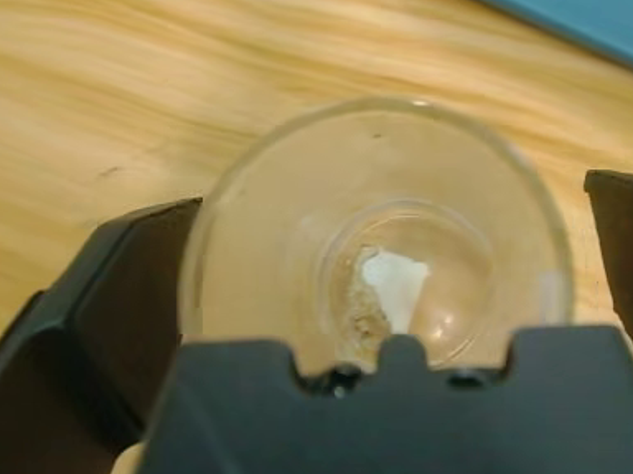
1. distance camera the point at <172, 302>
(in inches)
4.1in
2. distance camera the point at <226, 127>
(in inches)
7.7in
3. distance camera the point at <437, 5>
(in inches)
6.9in
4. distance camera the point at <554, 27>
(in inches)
6.2in
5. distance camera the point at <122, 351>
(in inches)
3.5in
